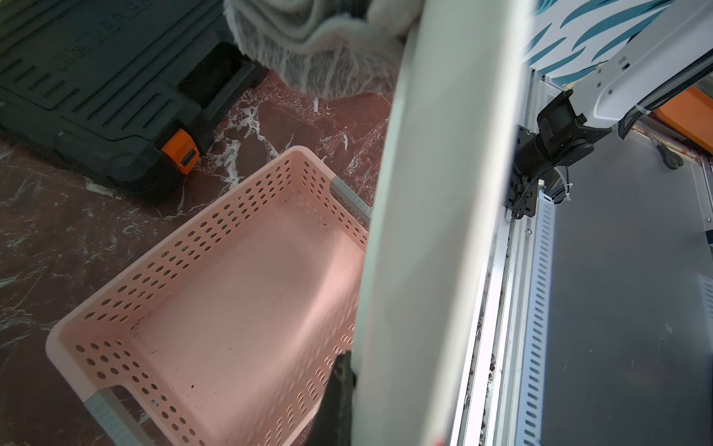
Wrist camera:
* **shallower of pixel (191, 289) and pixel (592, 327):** pixel (191, 289)
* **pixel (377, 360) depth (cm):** 6.3
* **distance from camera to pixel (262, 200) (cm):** 34.1
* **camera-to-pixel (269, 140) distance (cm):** 41.1
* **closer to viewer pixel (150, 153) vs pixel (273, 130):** pixel (150, 153)
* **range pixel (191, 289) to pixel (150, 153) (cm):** 15.8
